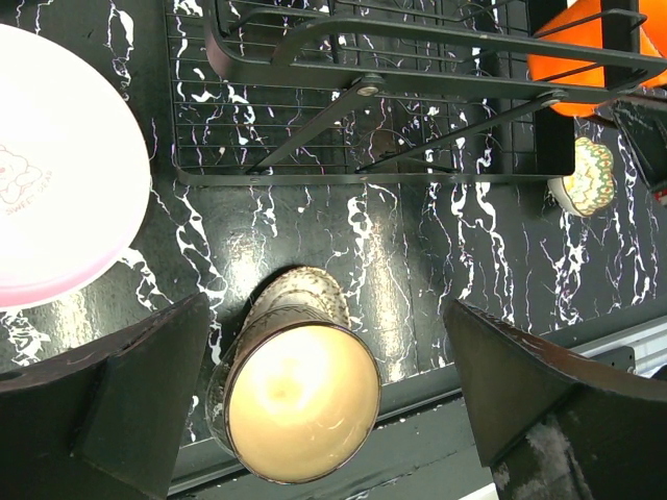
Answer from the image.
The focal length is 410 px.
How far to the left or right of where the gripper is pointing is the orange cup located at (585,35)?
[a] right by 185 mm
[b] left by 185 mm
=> a
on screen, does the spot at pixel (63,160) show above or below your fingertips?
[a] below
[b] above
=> b
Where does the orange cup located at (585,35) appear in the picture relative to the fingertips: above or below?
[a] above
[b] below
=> a
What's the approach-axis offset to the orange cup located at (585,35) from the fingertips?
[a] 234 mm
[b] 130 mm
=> a
